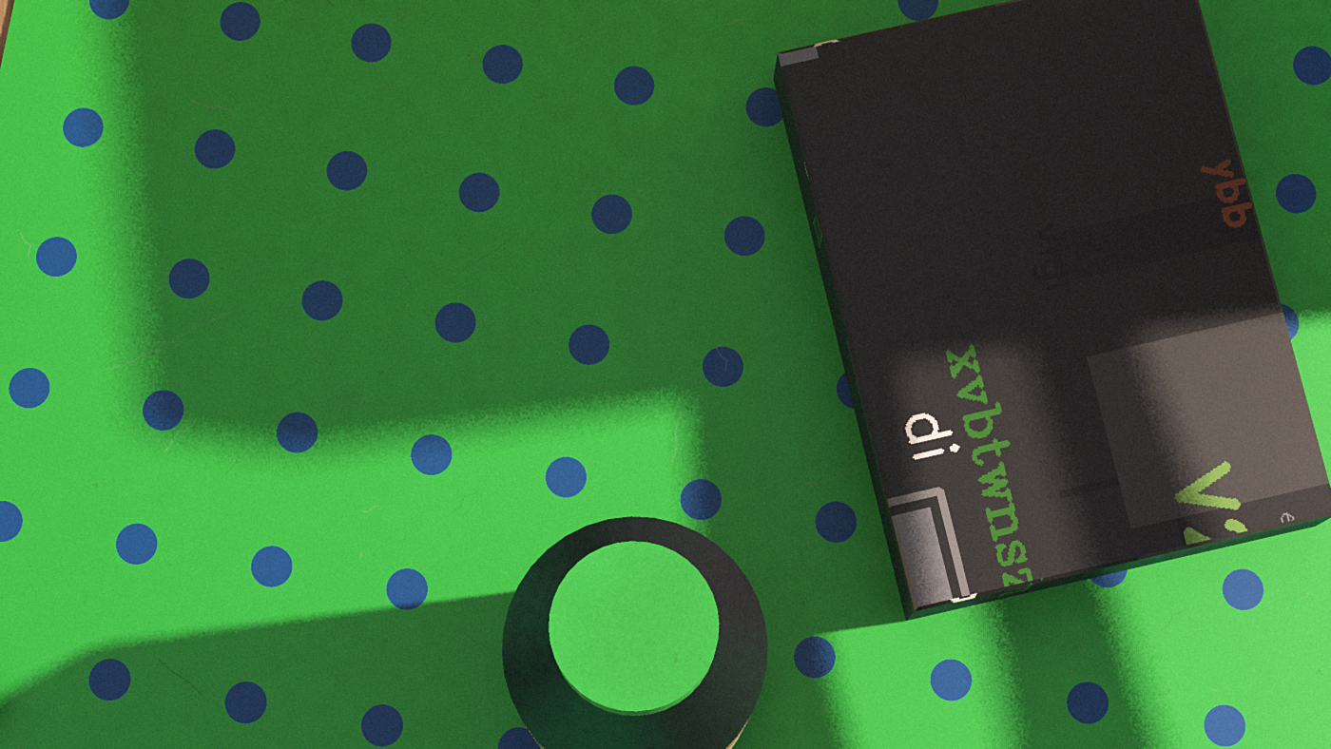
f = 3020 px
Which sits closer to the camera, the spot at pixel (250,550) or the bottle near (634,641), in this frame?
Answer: The bottle near (634,641)
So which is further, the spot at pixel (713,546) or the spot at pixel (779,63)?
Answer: The spot at pixel (779,63)
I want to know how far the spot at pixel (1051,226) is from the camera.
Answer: About 68.1 cm
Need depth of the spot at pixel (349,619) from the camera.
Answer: About 69.0 cm
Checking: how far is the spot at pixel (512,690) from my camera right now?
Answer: About 57.6 cm
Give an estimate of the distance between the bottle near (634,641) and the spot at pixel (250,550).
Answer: About 18.4 cm
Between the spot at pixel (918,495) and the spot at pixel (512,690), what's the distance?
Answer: About 13.2 cm
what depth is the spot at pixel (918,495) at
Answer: About 67.1 cm
